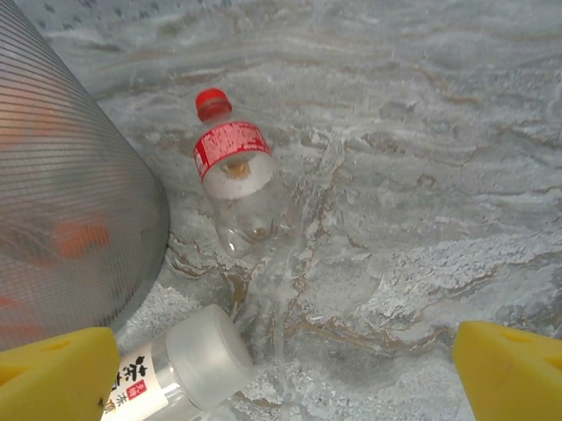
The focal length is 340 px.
The white-capped bottle at pixel (178,376) would end up on which side, left or right, if the picture were turned through 360°?
Answer:
left
If you had to point to where the white-capped bottle at pixel (178,376) isn't, would you point left or right of centre?
Answer:
right
